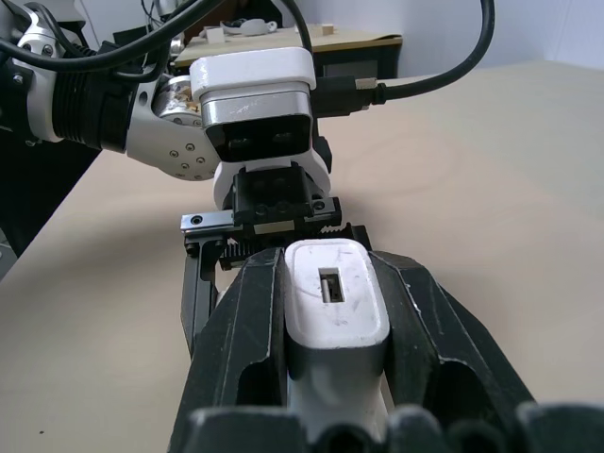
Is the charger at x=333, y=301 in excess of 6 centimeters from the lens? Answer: Yes.
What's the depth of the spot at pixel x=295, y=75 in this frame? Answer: The depth is 14.1 centimeters.
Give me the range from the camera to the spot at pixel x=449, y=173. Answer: The spot at pixel x=449, y=173 sits about 34.1 centimeters away.
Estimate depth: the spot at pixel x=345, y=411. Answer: 8.6 centimeters, roughly.
